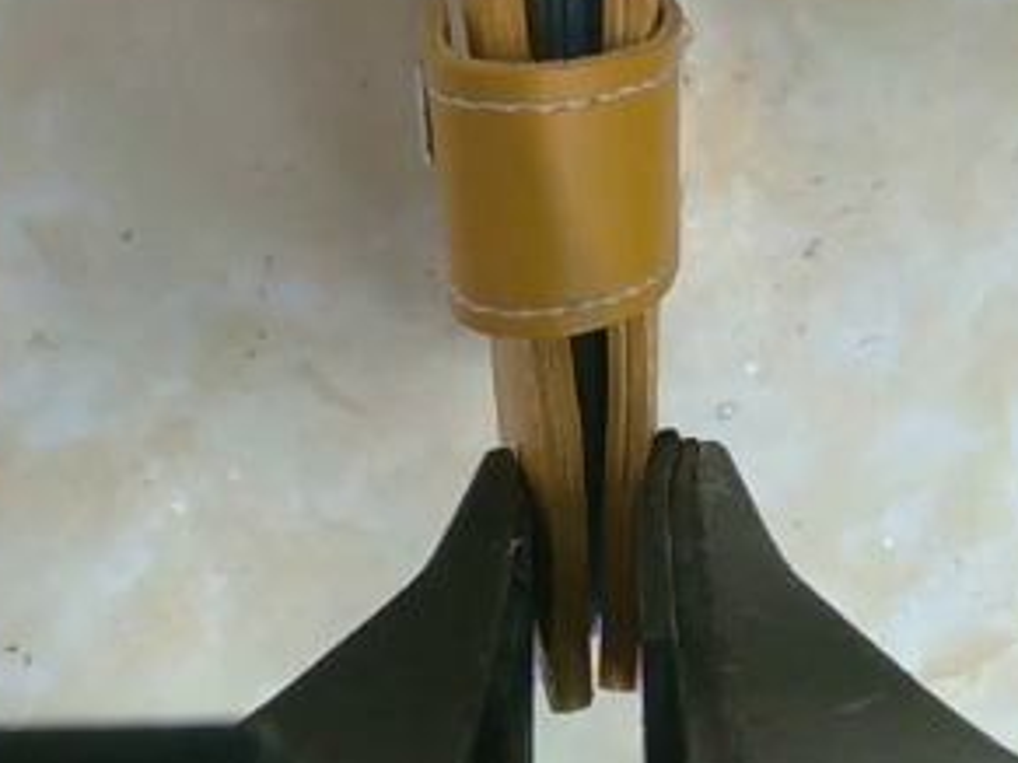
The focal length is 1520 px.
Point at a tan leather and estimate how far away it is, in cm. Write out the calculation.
Pixel: (543, 127)
Edge pixels: (554, 64), (563, 337)
Size in pixels = √((563 − 554)² + (337 − 64)²) = 273 px
Actual size ≈ 2.1 cm
Depth = focal length × actual size / size in pixels = 1520 × 2.1 / 273 = 11.7 cm
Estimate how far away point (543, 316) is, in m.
0.118
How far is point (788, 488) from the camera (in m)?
0.245
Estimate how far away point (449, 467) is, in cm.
22.0
